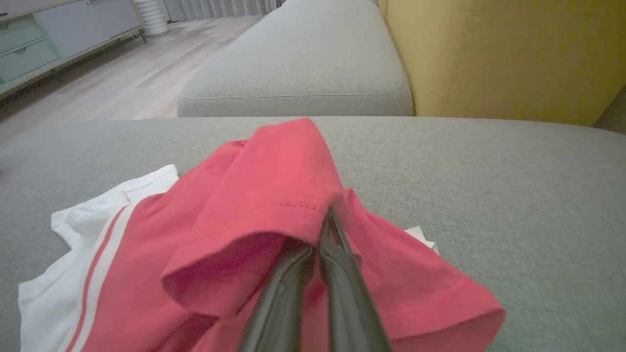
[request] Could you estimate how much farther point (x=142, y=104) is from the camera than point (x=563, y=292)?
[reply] Something like 121.8 centimetres.
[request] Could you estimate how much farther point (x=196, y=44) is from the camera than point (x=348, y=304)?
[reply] Something like 220.3 centimetres.
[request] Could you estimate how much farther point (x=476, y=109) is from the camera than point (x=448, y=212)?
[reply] Something like 21.2 centimetres.
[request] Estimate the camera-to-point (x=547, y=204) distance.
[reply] Looks like 20.9 centimetres.
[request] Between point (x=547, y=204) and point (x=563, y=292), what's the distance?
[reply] About 8.7 centimetres apart.
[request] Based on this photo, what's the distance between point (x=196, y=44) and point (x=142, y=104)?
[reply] Just about 128.3 centimetres.
